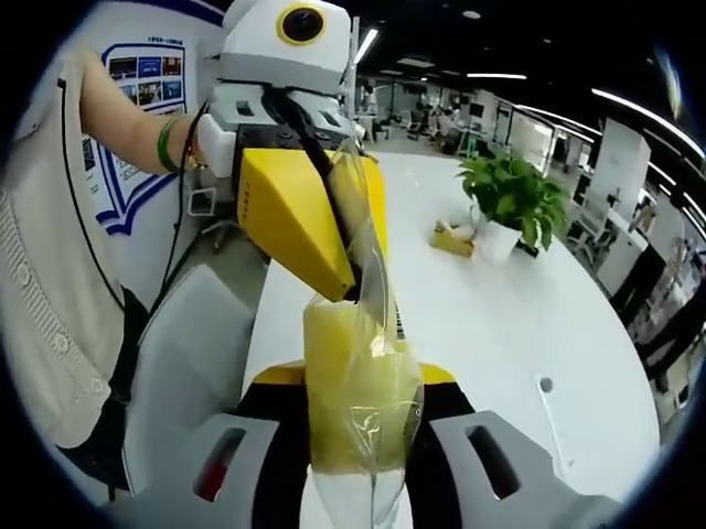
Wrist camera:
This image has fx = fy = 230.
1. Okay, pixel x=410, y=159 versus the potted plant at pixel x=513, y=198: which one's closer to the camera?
the potted plant at pixel x=513, y=198
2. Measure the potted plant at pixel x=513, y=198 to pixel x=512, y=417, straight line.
497 mm
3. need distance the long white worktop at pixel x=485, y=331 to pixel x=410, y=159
1380 mm
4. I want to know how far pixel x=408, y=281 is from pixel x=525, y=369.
360 mm
